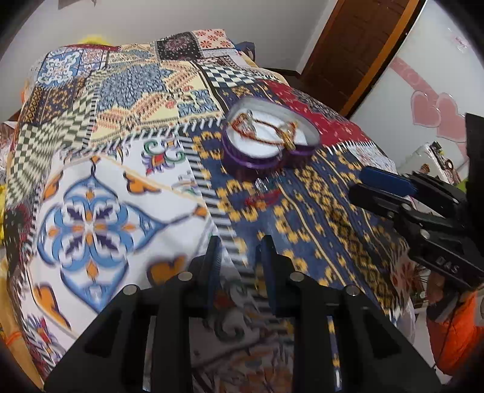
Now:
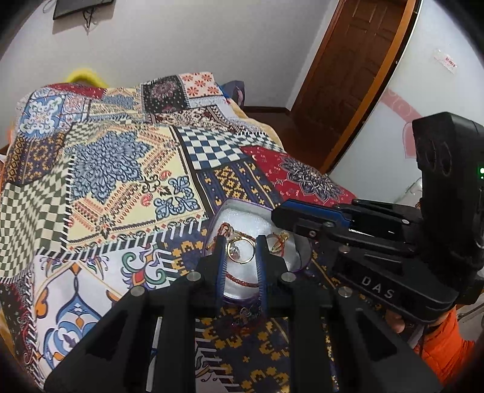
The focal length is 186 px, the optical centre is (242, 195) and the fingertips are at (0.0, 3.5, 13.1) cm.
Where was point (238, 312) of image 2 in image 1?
[254, 186]
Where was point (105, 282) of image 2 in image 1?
[124, 165]
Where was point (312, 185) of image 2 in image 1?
[318, 108]
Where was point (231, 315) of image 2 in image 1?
[247, 191]
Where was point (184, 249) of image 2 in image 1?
[204, 137]
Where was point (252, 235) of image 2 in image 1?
[267, 122]
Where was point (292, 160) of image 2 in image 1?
[301, 92]
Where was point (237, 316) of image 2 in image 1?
[253, 192]
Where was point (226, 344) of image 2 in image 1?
[241, 216]
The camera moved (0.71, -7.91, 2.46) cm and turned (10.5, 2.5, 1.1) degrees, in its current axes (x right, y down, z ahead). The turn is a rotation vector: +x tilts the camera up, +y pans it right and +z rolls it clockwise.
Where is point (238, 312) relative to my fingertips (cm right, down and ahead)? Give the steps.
In image 1: (254, 186)
Lens distortion: too large to triangulate
Depth by eye: about 14.1 cm
Right of the camera: about -0.4 cm
Down from the camera: about 10.3 cm
From the fingertips = (right, down, depth) - fingertips = (-0.4, 10.3, 14.1) - (0.0, 3.5, 13.1) = (-0.4, 6.8, 1.0) cm
Would the fingertips close on that exact spot? no
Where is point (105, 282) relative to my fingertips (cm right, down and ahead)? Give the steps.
In image 1: (124, 165)
Lens distortion: too large to triangulate
Depth by eye: about 12.2 cm
Right of the camera: about -12.6 cm
Down from the camera: about 8.0 cm
From the fingertips = (right, down, depth) - fingertips = (-12.6, 8.0, 12.2) - (0.0, 3.5, 13.1) = (-12.6, 4.5, -0.9) cm
Would the fingertips close on that exact spot? no
